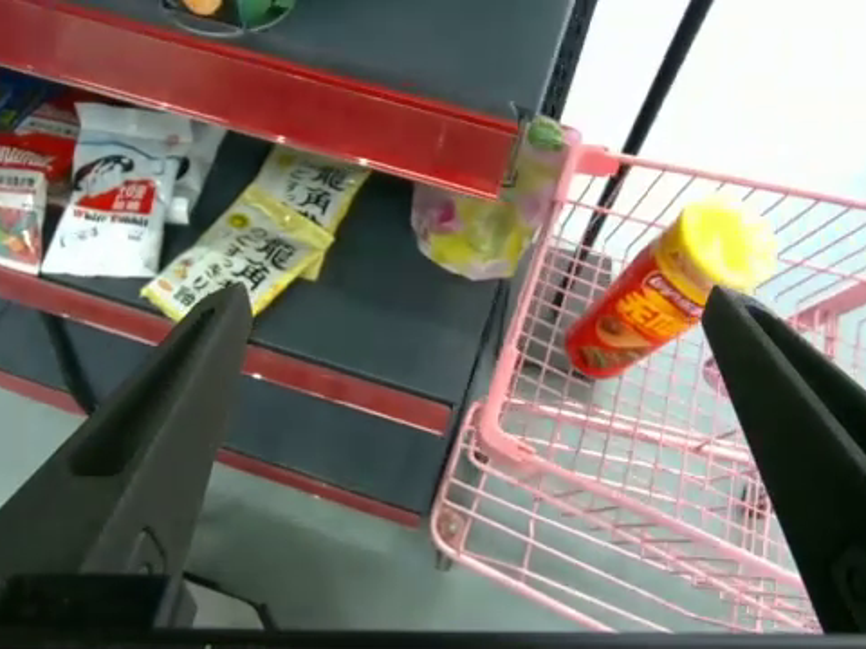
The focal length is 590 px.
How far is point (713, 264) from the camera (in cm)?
38.1
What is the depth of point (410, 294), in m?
0.699
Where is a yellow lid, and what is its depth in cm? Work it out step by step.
Location: (729, 242)
Edge pixels: (681, 218), (773, 268)
Apparent span = √((773 - 681)² + (268 - 218)²) = 105 px
Actual span ≈ 6.9 cm
Distance = focal length · actual span / apparent span = 590 · 6.9 / 105 = 38.8 cm
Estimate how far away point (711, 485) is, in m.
1.102
